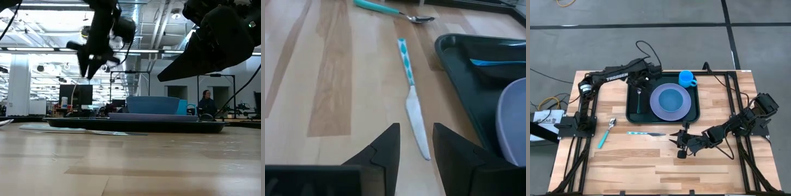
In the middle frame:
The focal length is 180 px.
[INFO] extra camera distance the spot at [387, 11] compared to the knife at [413, 103] (cm): 17
[INFO] the spot at [349, 27] depth (cm): 35
[INFO] the spot at [347, 55] depth from viewpoint (cm): 29
[INFO] true distance the spot at [347, 55] to the knife at [413, 103] (cm): 14
